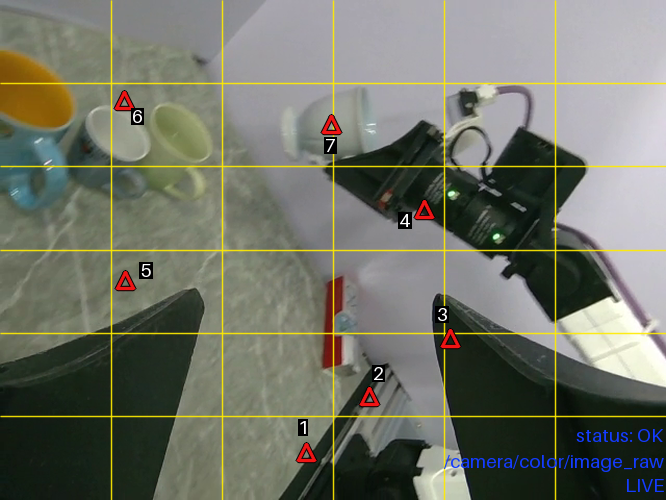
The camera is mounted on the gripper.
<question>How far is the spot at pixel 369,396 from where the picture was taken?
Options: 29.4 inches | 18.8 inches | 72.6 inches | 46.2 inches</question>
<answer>29.4 inches</answer>
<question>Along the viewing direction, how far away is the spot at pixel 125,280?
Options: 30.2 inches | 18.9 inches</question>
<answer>18.9 inches</answer>
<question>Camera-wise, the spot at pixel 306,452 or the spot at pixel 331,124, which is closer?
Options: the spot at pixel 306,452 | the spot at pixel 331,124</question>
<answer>the spot at pixel 331,124</answer>
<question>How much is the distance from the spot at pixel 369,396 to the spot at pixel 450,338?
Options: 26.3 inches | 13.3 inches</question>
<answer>26.3 inches</answer>
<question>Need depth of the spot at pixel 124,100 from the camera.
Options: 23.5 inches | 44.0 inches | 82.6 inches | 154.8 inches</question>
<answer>23.5 inches</answer>
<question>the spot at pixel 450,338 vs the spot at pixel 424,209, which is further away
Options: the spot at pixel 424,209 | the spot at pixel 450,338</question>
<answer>the spot at pixel 424,209</answer>
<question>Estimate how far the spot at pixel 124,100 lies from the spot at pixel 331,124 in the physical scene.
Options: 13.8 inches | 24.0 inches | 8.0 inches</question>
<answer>13.8 inches</answer>
